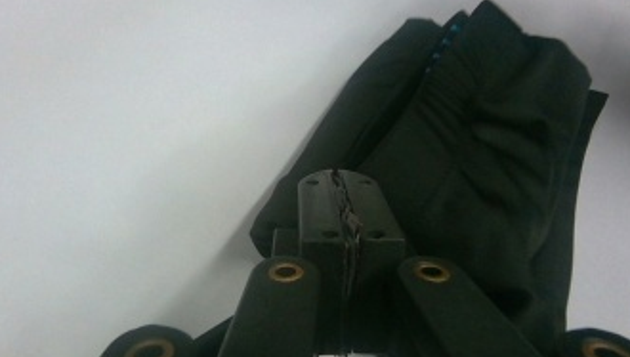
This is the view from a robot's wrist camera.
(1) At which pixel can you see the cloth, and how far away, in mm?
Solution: (485, 136), 206 millimetres
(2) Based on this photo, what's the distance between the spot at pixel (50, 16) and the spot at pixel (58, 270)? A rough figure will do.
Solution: Close to 155 millimetres.
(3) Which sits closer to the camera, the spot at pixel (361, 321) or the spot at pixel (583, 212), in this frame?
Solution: Going with the spot at pixel (361, 321).
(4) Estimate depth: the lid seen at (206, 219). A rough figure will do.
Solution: I can't tell, because I don't see any lid.
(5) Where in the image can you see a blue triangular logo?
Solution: I can't tell, because I don't see any blue triangular logo.
